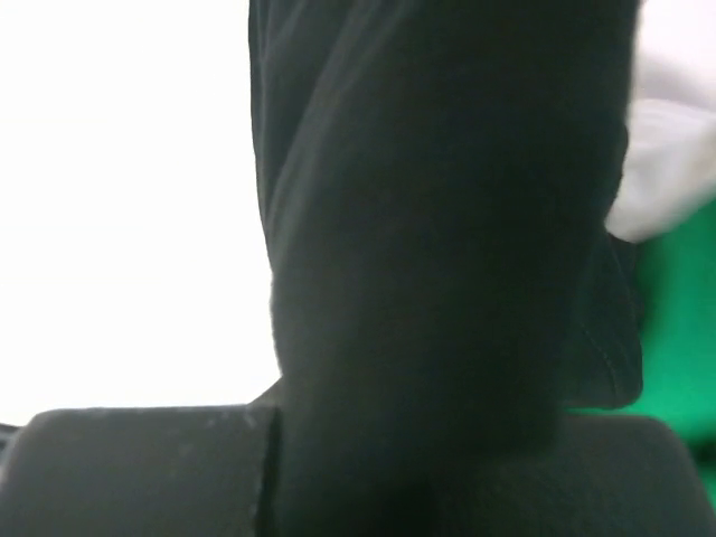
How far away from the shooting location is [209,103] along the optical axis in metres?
0.31

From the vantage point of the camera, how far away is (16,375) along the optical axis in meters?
0.41

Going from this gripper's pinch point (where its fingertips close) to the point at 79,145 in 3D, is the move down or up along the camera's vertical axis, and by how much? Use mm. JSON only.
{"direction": "up", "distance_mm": 111}

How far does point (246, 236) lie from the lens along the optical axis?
35.6 cm

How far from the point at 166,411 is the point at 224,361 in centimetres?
40.0

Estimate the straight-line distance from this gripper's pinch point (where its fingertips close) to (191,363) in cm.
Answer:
31.1

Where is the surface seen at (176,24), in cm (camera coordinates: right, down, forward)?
(-12.1, -16.6, 28.6)

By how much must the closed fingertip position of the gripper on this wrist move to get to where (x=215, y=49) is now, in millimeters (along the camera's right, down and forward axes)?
(-96, -170, 144)

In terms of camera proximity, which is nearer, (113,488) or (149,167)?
(113,488)

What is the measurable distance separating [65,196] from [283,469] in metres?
0.37

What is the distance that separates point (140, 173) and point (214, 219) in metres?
0.06

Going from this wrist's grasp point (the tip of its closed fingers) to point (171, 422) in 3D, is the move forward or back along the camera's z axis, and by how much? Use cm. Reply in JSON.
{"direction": "back", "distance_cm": 11.6}

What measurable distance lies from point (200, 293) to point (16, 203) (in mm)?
152

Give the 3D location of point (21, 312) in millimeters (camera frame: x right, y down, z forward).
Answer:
(-293, 33, 374)

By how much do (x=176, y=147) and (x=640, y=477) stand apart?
13.66 inches

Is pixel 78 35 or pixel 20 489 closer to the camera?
pixel 20 489

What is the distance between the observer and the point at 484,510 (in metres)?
0.03

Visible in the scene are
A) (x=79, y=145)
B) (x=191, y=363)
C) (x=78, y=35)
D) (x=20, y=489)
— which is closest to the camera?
(x=20, y=489)

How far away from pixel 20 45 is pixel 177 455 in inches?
14.49

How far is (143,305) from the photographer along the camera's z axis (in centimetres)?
37.9

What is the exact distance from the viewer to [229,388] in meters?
0.43

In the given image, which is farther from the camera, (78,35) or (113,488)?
(78,35)

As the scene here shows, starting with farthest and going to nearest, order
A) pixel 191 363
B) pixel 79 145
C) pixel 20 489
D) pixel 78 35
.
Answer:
pixel 191 363
pixel 79 145
pixel 78 35
pixel 20 489

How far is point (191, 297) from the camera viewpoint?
1.240ft

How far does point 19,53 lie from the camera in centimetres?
28.7

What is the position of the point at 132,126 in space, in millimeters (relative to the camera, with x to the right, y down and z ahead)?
(-164, -107, 313)

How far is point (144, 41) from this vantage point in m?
0.29
